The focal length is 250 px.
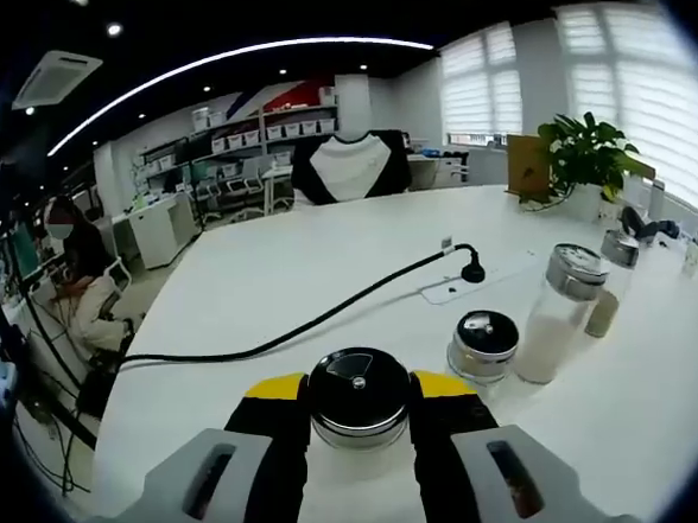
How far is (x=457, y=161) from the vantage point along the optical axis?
2.694 meters

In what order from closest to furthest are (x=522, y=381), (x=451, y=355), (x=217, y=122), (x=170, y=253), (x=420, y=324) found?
(x=451, y=355) → (x=522, y=381) → (x=420, y=324) → (x=170, y=253) → (x=217, y=122)

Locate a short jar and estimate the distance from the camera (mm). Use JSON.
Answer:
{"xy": [482, 345], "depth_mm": 124}

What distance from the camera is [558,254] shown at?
0.137 metres

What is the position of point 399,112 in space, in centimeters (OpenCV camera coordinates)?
(103.3, -319.3, 456.8)

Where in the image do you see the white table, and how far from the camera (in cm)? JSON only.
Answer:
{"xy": [330, 255], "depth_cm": 46.7}

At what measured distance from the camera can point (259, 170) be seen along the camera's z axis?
12.379 feet

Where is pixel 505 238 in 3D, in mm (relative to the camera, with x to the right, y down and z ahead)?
(335, -50, 462)

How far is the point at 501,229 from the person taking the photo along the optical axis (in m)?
0.512

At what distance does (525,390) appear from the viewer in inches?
6.47

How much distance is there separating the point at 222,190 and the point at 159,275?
2057 millimetres

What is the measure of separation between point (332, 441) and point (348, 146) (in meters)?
1.012

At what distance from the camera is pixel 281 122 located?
160.90 inches

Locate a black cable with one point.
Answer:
(332, 311)

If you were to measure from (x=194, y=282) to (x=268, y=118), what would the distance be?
466.3 centimetres

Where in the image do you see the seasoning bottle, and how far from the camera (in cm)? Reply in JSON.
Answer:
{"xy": [359, 399], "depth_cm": 8.9}

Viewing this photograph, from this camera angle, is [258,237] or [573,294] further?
[258,237]

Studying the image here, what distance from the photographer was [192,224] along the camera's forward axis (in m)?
3.247

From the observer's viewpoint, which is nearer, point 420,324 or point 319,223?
point 420,324

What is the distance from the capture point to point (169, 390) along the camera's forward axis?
19.7cm

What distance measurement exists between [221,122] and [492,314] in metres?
5.167
